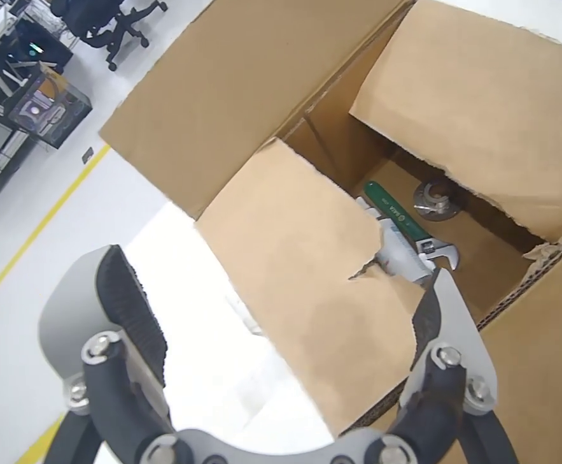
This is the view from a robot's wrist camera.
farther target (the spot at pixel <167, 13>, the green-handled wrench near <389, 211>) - The spot at pixel <167, 13>.
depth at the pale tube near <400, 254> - 332 millimeters.
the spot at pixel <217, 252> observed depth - 289 millimeters.
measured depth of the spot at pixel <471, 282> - 317 millimeters.
